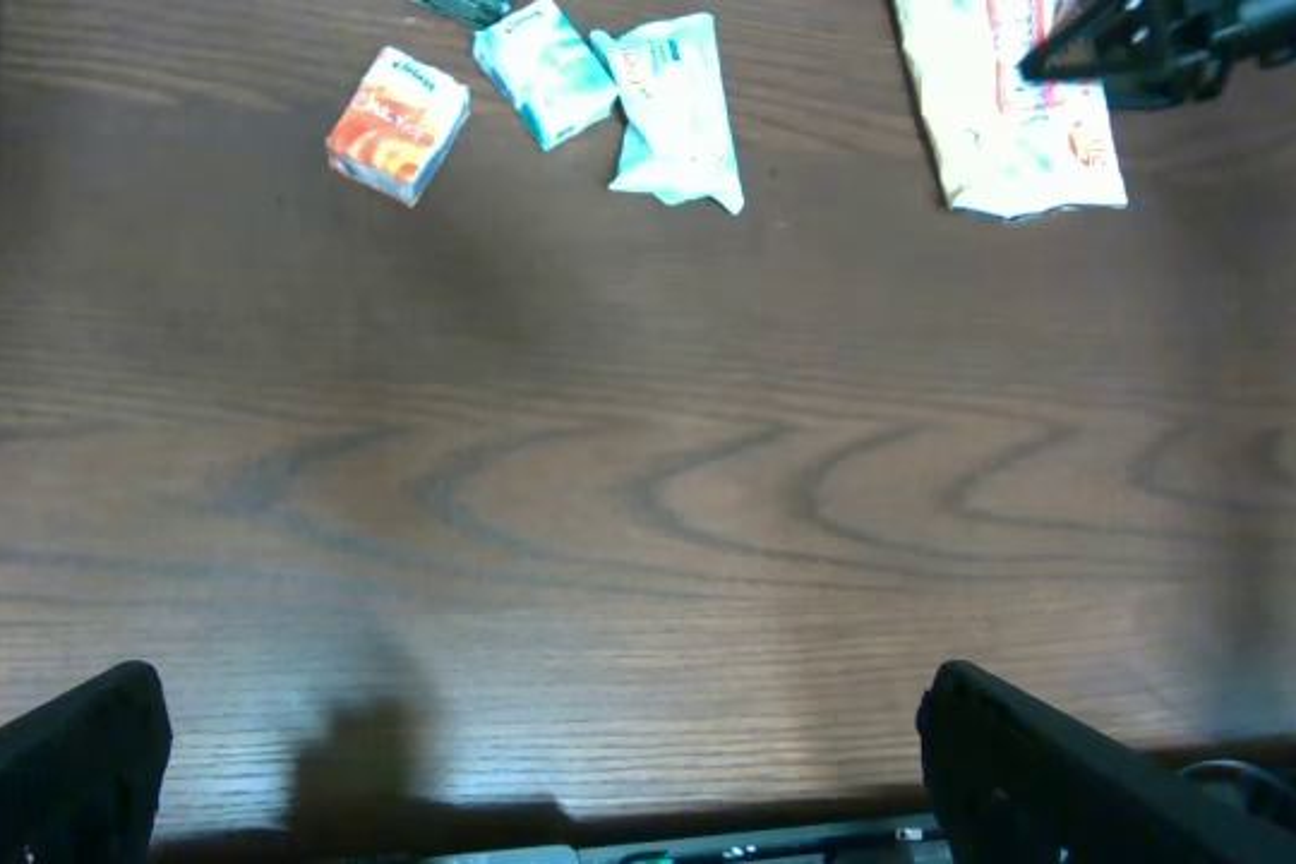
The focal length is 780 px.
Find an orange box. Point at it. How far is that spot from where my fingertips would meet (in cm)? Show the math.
Where the fingertips would meet: at (526, 710), depth ≈ 9.5 cm
Orange box: at (411, 106), depth ≈ 42.1 cm
Ahead = object depth − fingertip depth = 42.1 − 9.5 = 32.6 cm
Right of the fingertips ≈ -6.6 cm
Down from the fingertips ≈ -21.1 cm
Total distance = √(ahead² + right² + down²) = √(32.6² + (-6.6)² + (-21.1)²) = 39.4 cm
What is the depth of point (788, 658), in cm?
42.4
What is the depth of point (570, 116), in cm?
43.8
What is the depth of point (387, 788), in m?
0.37
